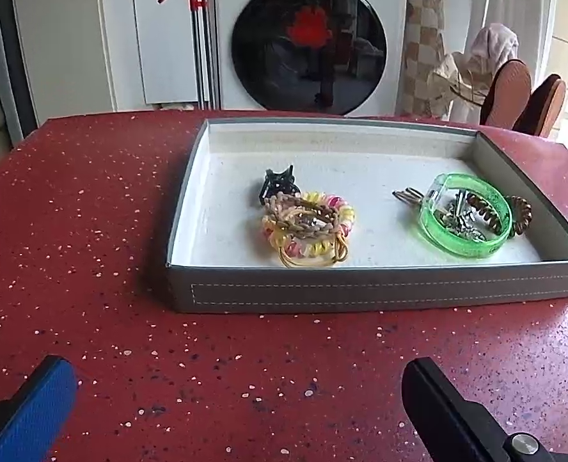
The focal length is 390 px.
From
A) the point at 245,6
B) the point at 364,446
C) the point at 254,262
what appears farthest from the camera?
the point at 245,6

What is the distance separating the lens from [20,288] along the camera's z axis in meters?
0.224

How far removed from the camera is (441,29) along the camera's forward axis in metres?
1.166

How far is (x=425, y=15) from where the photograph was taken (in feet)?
3.758

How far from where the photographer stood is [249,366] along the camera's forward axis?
7.58 inches

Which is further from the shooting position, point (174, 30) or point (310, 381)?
point (174, 30)

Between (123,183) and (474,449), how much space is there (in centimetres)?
33.8

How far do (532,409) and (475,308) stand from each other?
0.077 m

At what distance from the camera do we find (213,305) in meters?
0.213

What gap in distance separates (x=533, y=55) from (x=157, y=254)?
1202 millimetres

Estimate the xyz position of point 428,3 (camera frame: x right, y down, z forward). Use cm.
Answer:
(51.3, -77.0, 112.2)

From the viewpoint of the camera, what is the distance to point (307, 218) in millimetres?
269

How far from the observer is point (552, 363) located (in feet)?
0.633

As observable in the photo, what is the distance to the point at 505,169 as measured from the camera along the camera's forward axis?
337 millimetres

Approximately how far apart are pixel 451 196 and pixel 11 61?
44.29 inches

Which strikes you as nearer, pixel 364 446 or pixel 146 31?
pixel 364 446

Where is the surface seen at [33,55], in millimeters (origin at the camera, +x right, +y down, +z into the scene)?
(-665, -492, 839)

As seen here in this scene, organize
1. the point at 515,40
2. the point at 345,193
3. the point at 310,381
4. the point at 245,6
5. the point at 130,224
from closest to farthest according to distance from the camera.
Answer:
the point at 310,381
the point at 130,224
the point at 345,193
the point at 515,40
the point at 245,6

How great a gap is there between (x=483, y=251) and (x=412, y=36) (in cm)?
119.4

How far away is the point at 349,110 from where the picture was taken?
1.280 metres

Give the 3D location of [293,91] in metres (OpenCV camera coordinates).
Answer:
(0.039, -0.456, 1.236)

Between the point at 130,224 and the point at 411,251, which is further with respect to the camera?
the point at 130,224

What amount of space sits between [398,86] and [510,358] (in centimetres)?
126.3
